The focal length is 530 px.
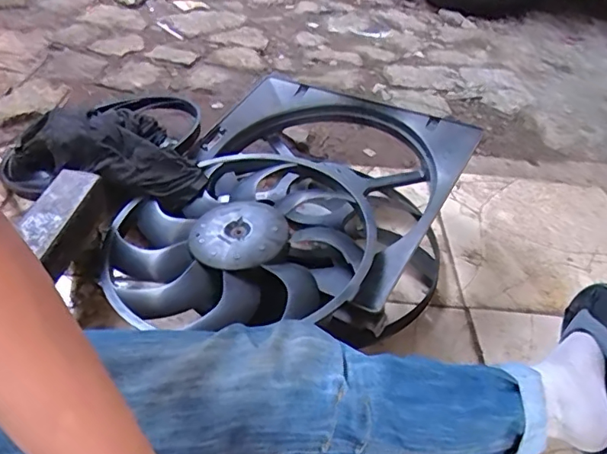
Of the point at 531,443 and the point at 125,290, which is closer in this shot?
the point at 531,443

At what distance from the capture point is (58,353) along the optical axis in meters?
0.307

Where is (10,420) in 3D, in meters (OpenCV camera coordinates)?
(-0.168, 0.111, 0.302)

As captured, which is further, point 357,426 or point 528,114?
point 528,114

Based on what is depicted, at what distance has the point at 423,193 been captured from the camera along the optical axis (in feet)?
3.576

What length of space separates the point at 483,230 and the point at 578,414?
1.421ft

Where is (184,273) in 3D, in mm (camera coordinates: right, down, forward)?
(-168, 65, 748)

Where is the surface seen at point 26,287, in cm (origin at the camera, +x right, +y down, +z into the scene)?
(-16.3, 3.6, 30.9)

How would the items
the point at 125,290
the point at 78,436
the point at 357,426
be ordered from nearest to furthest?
the point at 78,436
the point at 357,426
the point at 125,290

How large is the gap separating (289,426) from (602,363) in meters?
0.445

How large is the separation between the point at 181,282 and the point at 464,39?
4.587 feet

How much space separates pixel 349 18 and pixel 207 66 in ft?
2.121

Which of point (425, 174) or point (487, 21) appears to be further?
point (487, 21)

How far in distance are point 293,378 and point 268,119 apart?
0.621m

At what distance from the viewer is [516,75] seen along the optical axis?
5.027 feet

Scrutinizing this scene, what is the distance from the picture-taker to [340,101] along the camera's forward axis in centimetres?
100.4

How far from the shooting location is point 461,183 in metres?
1.129

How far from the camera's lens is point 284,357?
48.6cm

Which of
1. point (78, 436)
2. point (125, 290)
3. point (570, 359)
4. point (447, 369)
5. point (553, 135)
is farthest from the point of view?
point (553, 135)

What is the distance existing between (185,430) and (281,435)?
8.6cm

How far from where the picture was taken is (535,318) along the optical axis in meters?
0.850

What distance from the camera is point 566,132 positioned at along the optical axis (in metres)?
1.340

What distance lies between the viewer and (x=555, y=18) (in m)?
1.788
